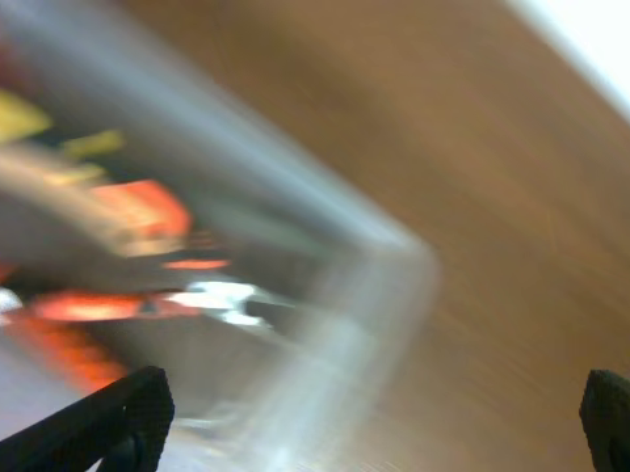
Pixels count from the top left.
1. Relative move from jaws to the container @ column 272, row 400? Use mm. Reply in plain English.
69 mm left, 145 mm down and 137 mm forward, relative to the hand.
